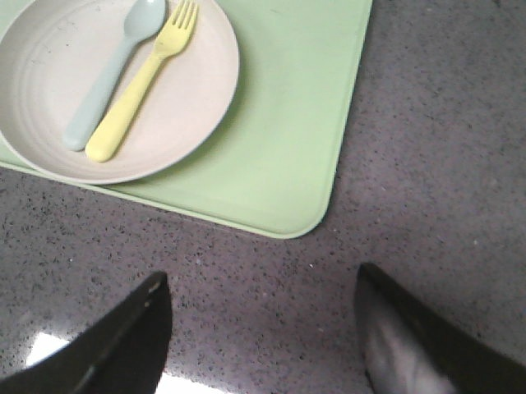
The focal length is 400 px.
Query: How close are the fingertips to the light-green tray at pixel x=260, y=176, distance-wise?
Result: 0.205 meters
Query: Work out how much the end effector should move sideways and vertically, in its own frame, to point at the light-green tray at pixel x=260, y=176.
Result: left by 0.005 meters / down by 0.033 meters
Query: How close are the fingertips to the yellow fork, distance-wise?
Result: 0.298 meters
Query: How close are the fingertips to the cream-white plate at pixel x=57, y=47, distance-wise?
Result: 0.334 meters
